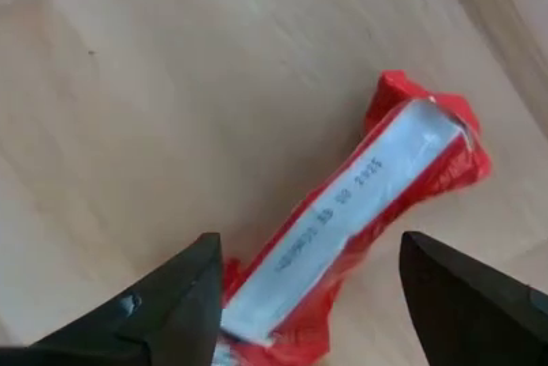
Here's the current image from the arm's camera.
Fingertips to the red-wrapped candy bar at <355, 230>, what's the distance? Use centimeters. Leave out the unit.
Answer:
1.3
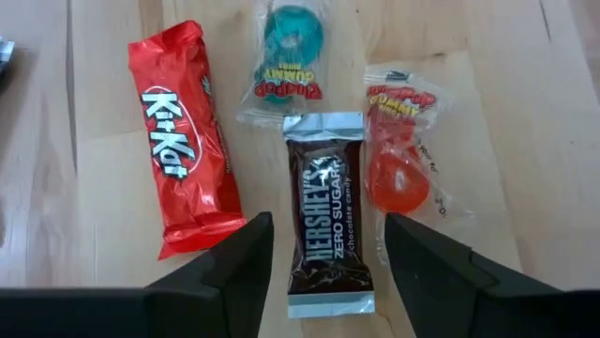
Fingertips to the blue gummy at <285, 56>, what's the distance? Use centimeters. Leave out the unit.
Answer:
7.1
